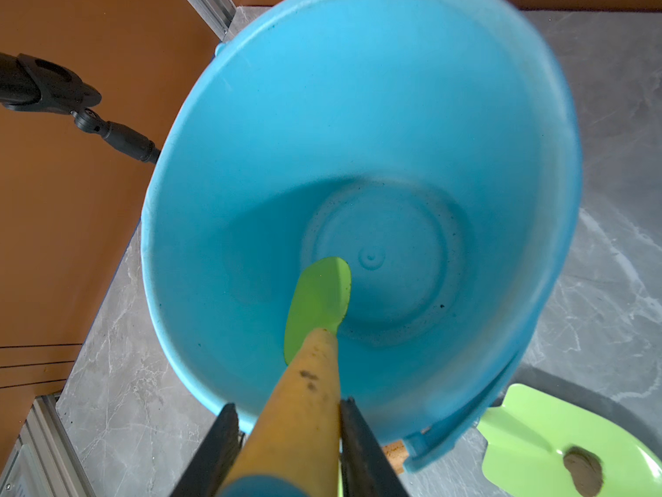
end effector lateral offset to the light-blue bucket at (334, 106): right by 0.028 m
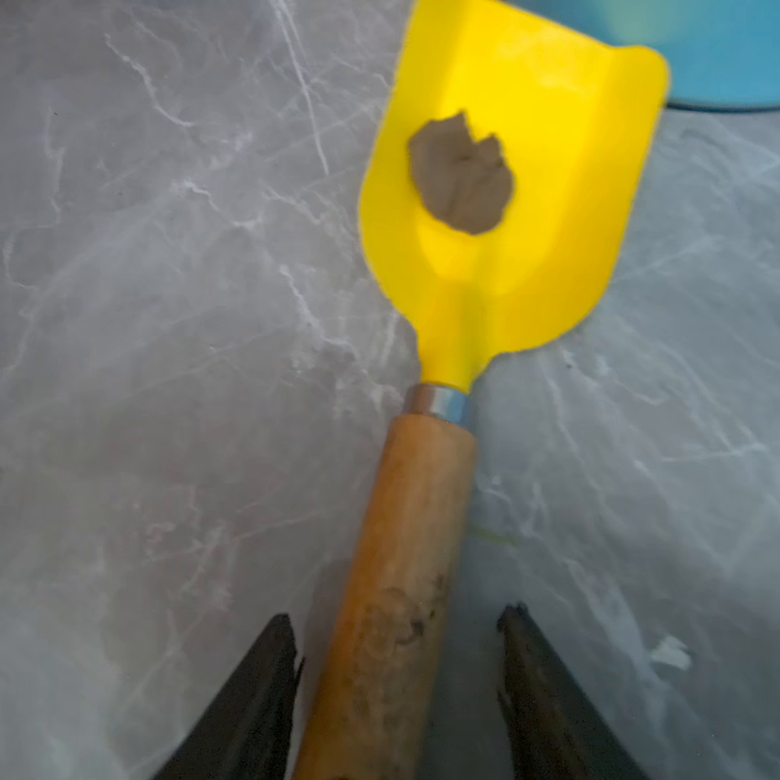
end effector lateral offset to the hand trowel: right by 0.028 m
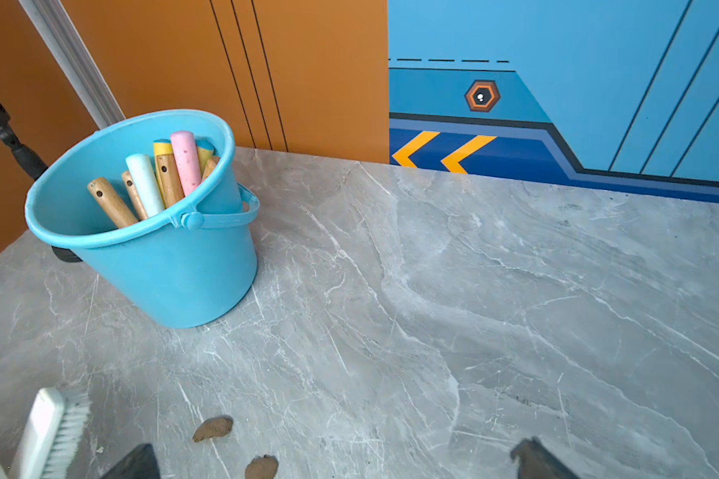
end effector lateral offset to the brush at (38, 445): left by 0.208 m
